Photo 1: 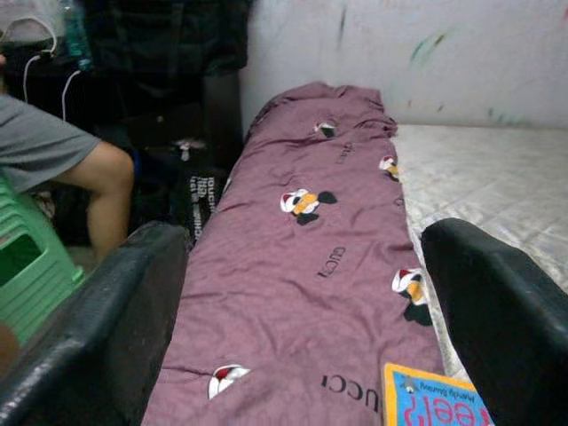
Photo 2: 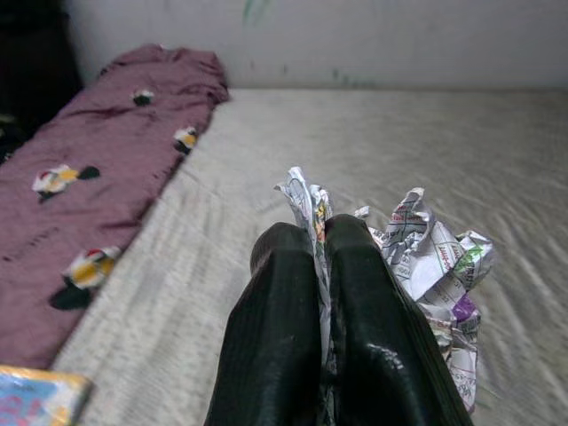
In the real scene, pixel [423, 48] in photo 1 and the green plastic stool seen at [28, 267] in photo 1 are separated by 53.6in, point to point.
